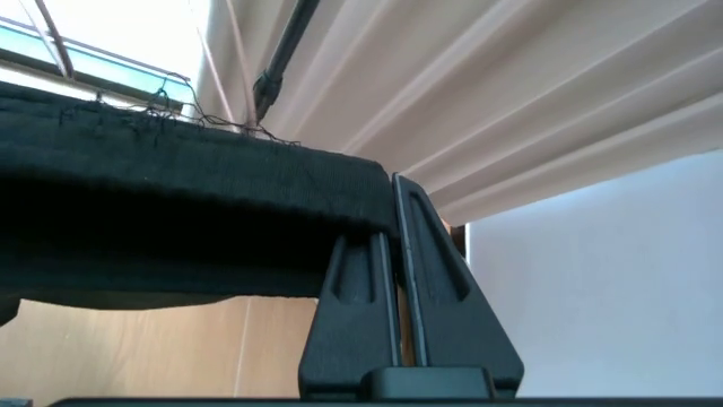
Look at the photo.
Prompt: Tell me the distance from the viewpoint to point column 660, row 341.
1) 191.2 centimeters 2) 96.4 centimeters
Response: 2

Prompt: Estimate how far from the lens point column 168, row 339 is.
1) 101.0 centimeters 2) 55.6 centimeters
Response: 1

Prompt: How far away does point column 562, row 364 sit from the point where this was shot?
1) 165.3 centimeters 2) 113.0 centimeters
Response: 2

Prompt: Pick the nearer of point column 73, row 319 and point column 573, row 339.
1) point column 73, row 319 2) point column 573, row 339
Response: 1

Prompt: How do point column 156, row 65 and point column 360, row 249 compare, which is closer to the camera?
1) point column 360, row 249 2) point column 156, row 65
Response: 1

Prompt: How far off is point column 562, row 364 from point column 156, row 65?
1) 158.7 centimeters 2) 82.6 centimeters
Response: 1

